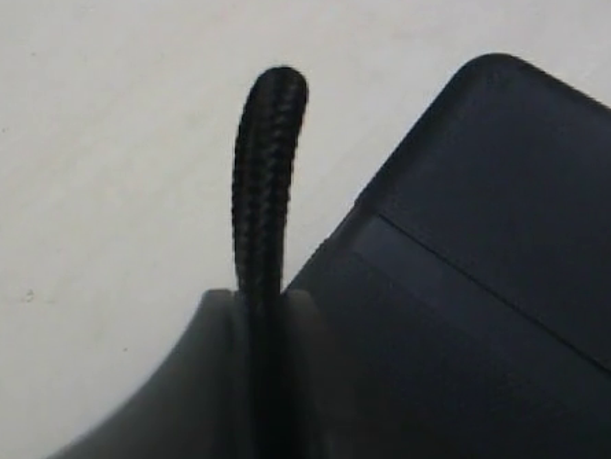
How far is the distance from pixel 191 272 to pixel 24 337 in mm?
67

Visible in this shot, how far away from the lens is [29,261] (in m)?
0.259

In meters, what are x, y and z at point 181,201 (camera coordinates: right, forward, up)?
(-0.048, 0.260, 0.011)

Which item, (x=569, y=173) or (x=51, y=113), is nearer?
(x=569, y=173)

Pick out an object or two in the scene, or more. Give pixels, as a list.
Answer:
- black cord (267,182)

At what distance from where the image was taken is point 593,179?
178mm

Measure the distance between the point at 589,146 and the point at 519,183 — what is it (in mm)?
21

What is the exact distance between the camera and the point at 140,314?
0.247m

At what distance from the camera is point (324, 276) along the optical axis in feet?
0.583

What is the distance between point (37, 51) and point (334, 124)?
13.9 cm

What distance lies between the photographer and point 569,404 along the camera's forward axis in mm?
163

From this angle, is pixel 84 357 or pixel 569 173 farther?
pixel 84 357

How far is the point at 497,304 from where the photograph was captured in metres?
0.171

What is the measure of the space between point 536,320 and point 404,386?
3.6 cm

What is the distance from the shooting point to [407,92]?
265 mm

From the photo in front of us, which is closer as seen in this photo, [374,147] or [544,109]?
[544,109]

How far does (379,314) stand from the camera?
17.3 cm

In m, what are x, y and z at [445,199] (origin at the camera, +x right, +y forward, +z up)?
(0.037, 0.180, 0.008)
